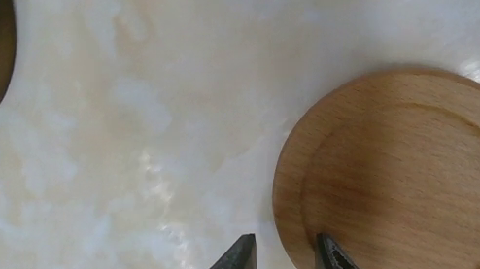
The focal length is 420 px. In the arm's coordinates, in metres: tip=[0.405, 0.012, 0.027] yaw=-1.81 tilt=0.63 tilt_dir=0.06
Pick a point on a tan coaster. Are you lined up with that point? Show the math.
Tan coaster: pixel (412, 175)
Going straight down, the gripper lands at: (288, 237)
Error right in the picture ≈ 0.042 m
Error up in the picture ≈ 0.027 m
Picture right, in the arm's axes = (cos(yaw), sin(yaw)) = (cos(-1.81), sin(-1.81)) = (-0.237, -0.972)
Picture up, in the arm's axes = (-sin(yaw), cos(yaw)) = (0.972, -0.237)
Move = error right × picture right + error up × picture up = 0.042 × (-0.237, -0.972) + 0.027 × (0.972, -0.237) = (0.016, -0.047) m
Goal = tip + move = (0.405, 0.012) + (0.016, -0.047) = (0.421, -0.035) m
Distance to move = √(0.016² + (-0.047)²) = 0.050 m
Lined up (within 0.02 m)? 0.050 ≥ 0.02, so no
